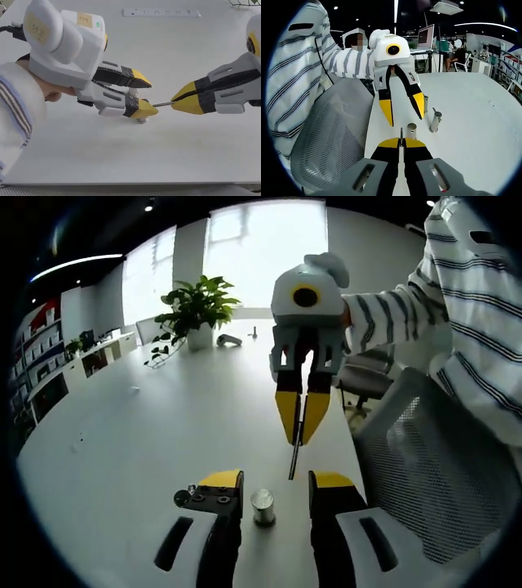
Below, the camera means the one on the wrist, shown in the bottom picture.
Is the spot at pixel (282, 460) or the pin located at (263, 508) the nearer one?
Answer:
pin located at (263, 508)
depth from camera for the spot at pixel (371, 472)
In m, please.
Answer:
0.221
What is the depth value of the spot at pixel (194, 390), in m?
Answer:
0.419
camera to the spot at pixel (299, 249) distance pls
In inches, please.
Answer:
65.1
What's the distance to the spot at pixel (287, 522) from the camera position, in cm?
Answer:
16.2
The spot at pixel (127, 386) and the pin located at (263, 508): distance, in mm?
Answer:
604
